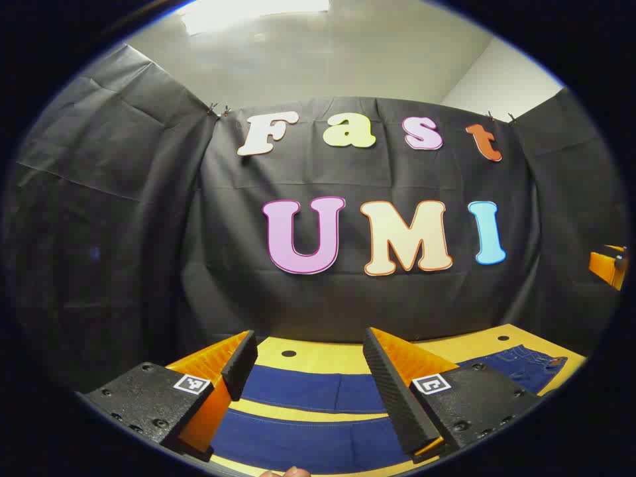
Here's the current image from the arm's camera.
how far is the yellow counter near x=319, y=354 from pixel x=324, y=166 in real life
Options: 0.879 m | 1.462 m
0.879 m

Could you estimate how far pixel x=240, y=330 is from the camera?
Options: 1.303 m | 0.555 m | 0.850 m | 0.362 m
0.850 m

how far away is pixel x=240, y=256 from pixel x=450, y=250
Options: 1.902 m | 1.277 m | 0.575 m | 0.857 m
0.857 m

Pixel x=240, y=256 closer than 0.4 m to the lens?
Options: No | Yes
No

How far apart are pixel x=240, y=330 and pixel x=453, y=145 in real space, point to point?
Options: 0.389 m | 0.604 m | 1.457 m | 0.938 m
1.457 m

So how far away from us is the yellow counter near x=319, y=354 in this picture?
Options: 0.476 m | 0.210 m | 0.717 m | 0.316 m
0.717 m

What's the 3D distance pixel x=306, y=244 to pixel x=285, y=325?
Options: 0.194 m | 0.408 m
0.408 m

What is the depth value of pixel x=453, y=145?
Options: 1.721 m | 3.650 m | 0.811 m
0.811 m

